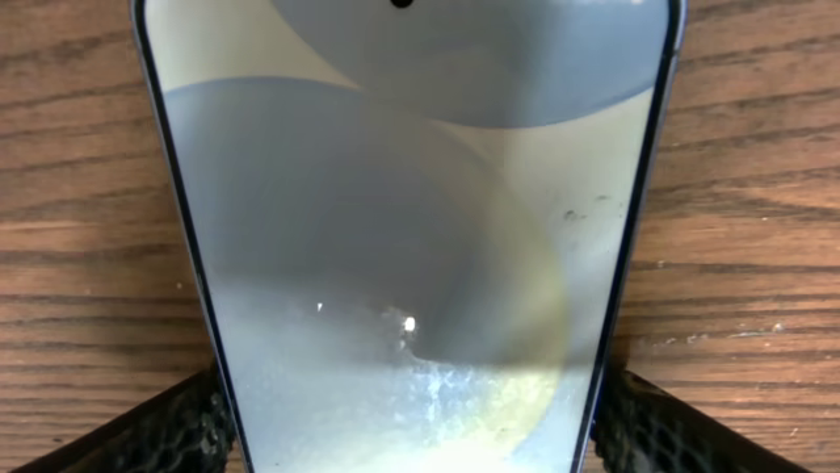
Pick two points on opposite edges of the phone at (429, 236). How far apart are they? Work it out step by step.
Physical size ≈ 7.7 cm
Edge pixels: (187, 236), (631, 236)
Size in the image = 631 - 187 = 444 px
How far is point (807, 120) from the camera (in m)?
0.070
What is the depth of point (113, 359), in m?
0.093
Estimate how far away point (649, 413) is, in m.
0.084
